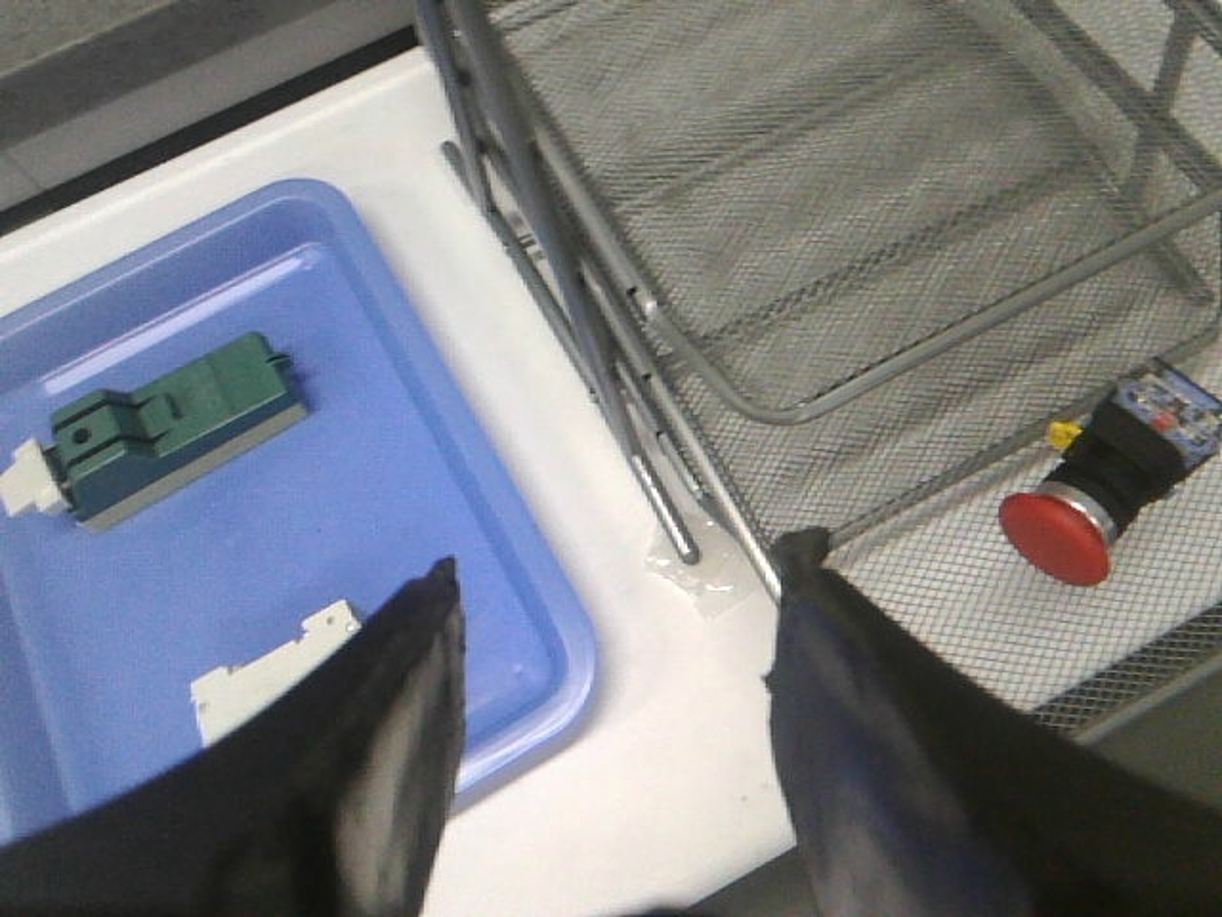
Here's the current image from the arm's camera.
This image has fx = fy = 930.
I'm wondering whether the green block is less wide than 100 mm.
Yes.

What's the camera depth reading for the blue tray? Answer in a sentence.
From the lens, the blue tray is about 461 mm away.

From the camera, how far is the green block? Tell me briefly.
The camera depth at the green block is 431 mm.

